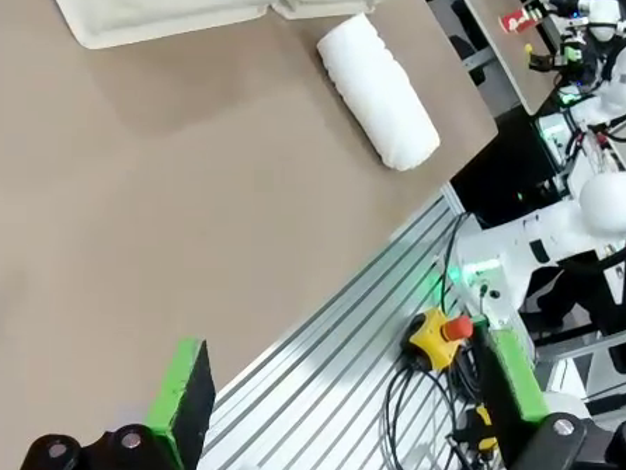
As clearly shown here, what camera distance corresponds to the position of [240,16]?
0.562 metres

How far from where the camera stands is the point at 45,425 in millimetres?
292

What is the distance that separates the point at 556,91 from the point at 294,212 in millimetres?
2128

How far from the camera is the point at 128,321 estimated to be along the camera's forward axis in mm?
364

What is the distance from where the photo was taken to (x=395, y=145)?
639 millimetres

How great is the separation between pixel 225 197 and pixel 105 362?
0.195 meters

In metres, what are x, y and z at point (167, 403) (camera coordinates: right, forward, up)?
(-0.035, 0.113, -0.040)

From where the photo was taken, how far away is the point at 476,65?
1.919 meters

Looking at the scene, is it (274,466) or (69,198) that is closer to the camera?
(69,198)

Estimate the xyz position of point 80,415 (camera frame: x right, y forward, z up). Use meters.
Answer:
(-0.161, 0.313, -0.126)

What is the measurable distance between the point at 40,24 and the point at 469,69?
6.084ft

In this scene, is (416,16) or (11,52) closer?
(11,52)

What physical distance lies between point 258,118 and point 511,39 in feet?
5.918

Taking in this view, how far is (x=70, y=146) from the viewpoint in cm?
37.4

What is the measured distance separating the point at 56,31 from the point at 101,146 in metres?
0.120

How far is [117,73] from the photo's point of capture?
16.74 inches

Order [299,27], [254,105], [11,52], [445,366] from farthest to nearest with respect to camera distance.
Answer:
1. [445,366]
2. [299,27]
3. [254,105]
4. [11,52]

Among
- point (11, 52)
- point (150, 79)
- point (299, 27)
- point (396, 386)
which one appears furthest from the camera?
point (396, 386)

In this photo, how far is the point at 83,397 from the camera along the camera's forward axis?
0.319 m

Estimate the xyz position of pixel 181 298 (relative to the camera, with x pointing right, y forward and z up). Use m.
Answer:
(-0.107, 0.405, -0.052)

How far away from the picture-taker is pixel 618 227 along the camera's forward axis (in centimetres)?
79.4

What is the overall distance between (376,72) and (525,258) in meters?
0.537

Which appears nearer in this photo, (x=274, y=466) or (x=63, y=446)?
(x=63, y=446)
